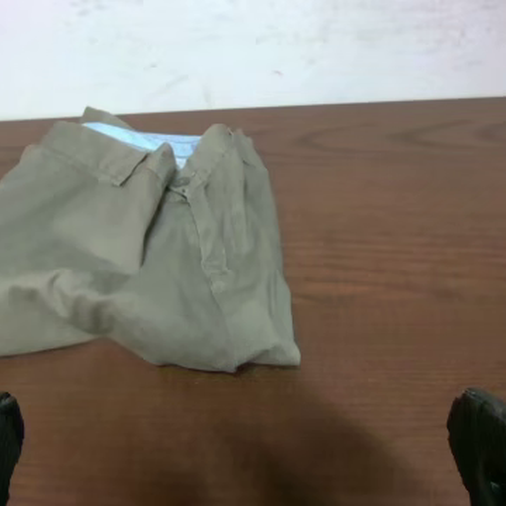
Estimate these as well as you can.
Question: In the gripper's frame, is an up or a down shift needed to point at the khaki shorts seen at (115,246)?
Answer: Down.

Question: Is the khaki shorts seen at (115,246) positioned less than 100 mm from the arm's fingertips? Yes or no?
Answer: No.

